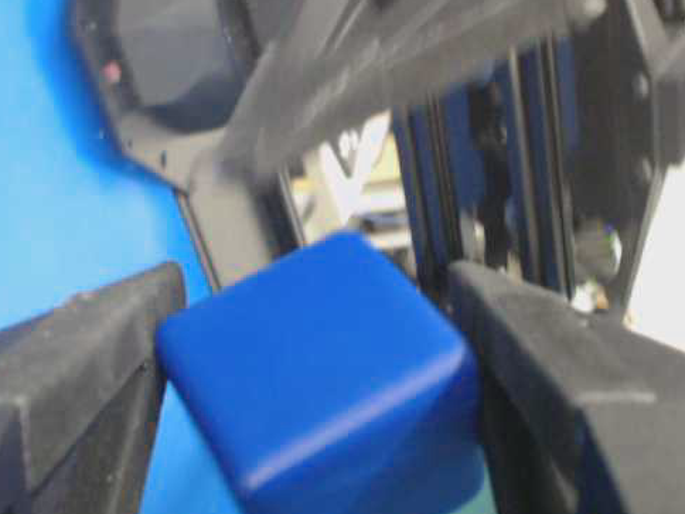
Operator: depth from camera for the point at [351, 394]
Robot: It's 0.123 m away.
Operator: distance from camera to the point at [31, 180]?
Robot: It's about 0.515 m away.
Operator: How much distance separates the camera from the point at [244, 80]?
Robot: 0.582 m, roughly.
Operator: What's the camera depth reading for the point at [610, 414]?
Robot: About 0.093 m from the camera.
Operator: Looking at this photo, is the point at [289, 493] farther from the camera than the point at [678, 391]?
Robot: Yes
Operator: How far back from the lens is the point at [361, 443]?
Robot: Close to 0.121 m.
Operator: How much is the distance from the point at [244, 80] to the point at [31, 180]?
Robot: It comes to 0.148 m.
